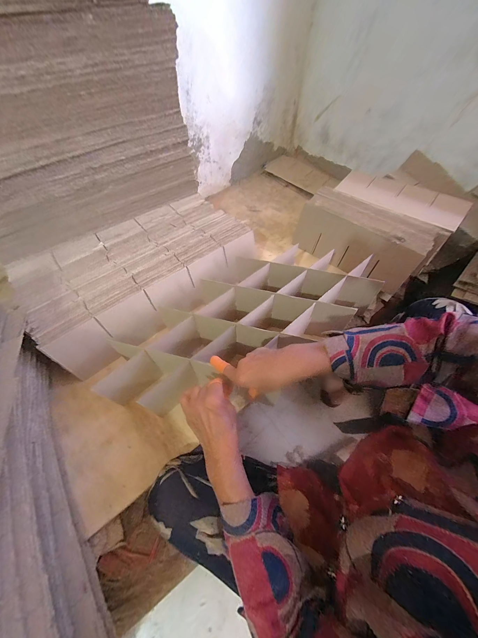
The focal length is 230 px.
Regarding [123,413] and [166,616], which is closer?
[123,413]

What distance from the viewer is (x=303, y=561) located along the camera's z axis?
10.52 inches

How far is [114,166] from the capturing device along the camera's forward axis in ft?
1.833

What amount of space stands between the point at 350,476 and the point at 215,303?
0.375m

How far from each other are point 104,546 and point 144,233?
2.196 feet

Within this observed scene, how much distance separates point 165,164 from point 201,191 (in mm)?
302

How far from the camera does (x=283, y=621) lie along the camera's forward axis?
0.226 m

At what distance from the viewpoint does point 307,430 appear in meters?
0.771

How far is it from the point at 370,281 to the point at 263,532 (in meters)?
0.504

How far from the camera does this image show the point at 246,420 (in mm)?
779

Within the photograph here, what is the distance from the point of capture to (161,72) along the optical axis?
0.496 meters

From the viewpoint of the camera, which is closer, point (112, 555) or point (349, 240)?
point (112, 555)

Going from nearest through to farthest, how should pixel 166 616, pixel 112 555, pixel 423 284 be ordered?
pixel 112 555
pixel 166 616
pixel 423 284

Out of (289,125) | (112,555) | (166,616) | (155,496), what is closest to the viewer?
(155,496)

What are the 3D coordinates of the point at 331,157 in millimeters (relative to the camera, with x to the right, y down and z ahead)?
(403, -705, 987)

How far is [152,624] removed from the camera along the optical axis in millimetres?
530

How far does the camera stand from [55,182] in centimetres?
50.6

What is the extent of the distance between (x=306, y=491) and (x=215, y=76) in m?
1.135

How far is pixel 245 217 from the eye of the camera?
87.8cm

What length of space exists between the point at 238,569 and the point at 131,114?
823 mm

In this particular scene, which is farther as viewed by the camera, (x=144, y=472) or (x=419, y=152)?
(x=419, y=152)

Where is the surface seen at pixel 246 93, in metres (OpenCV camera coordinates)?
(0.027, -0.782, 0.785)

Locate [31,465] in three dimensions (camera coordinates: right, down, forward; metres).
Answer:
(-0.333, 0.234, 0.362)
